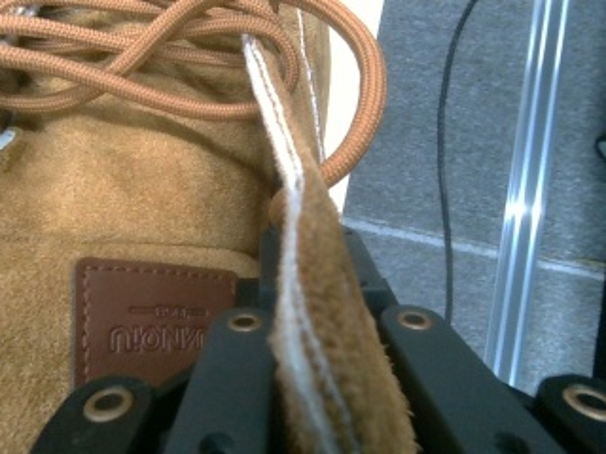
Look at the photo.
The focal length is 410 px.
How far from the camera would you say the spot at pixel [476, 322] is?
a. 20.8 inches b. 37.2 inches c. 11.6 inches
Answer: b
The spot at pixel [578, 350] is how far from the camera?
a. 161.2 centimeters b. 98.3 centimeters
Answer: b
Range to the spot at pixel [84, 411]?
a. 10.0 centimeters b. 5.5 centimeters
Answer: b
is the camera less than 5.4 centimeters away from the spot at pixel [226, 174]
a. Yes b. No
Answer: b
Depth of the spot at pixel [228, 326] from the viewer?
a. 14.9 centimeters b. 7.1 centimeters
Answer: b
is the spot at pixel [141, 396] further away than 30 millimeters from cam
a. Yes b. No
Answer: a
